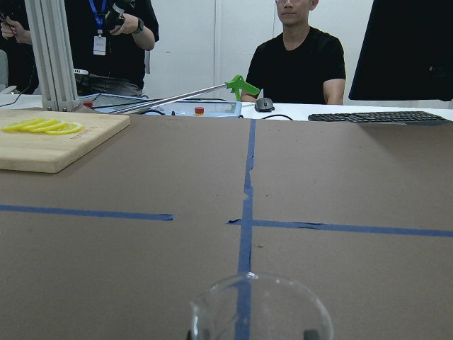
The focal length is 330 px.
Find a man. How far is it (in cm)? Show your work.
Position in the image: (298, 66)
Edge pixels: (255, 50), (343, 52)
Span in pixels = √((343 - 255)² + (52 - 50)²) = 88 px
Physical span ≈ 43.5 cm
Depth = focal length · physical span / span in pixels = 330 · 43.5 / 88 = 163.1 cm
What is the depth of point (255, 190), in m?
0.380
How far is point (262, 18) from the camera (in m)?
2.324
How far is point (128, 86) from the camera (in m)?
1.632
